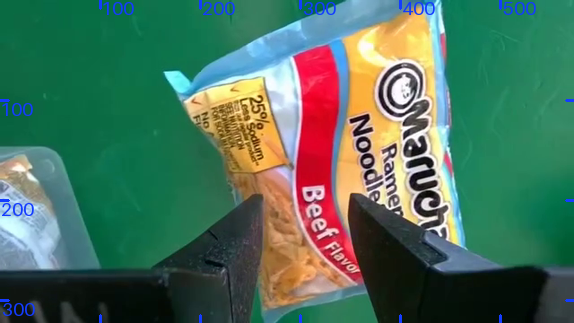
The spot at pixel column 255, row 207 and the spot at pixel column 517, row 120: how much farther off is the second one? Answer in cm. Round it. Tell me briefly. By about 5 cm.
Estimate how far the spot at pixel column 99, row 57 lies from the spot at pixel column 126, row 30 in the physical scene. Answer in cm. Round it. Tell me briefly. Estimated: 2 cm.
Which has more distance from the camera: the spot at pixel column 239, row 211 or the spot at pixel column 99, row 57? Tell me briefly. the spot at pixel column 99, row 57
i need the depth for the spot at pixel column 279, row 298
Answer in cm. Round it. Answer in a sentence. The depth is 15 cm.
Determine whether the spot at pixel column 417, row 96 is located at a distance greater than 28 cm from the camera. no
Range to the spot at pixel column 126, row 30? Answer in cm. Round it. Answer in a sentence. I'd say 14 cm.
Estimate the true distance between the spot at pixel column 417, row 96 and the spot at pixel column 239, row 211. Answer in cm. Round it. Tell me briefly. Around 8 cm.
